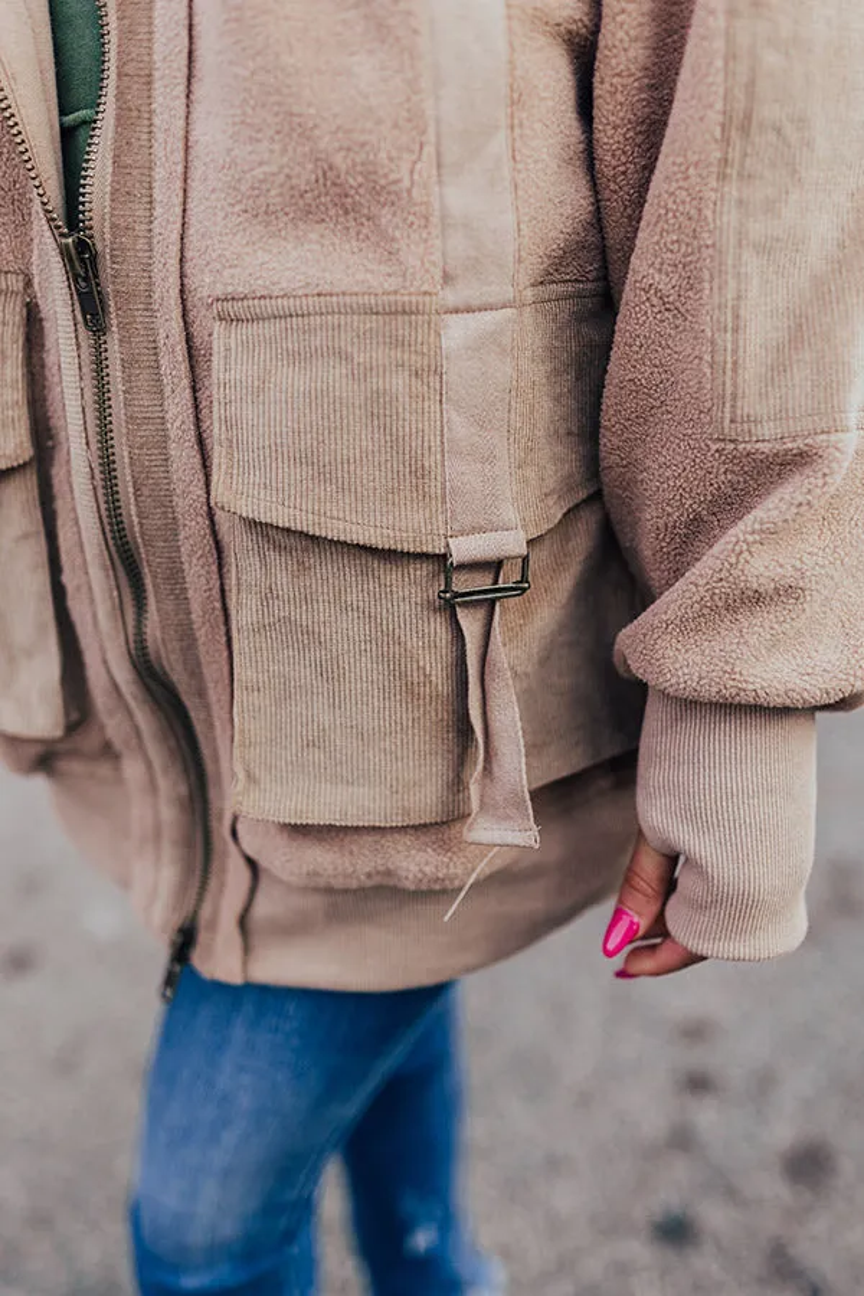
1. Does the metal buckle fall at a range of less than 100cm from the camera? (Y/N)
Y.
2. So how far away from us is the corduroy pocket at pixel x=385, y=550 in this picture?
Approximately 73.1cm.
3. Please tell me the depth of the spot at pixel x=742, y=210 as seen from the camera.
Approximately 68.6cm.
4. I'd like the distance from the camera to the spot at pixel x=596, y=285.
Approximately 75.8cm.
5. how far away is the corduroy cuff from the camera in this shot
Approximately 75.0cm.
6. Estimate, in the real 3D scene, the distance from the loose thread at pixel x=470, y=884 to the corduroy pocket at pixel x=385, y=550.
Approximately 14.8cm.
